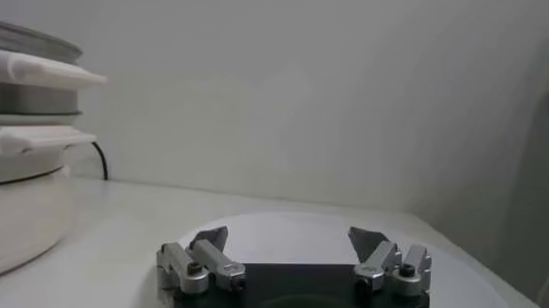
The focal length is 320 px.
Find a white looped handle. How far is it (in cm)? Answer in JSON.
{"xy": [15, 67], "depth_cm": 24.5}
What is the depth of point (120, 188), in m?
0.607
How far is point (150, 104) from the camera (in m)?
0.627
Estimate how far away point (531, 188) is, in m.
0.624
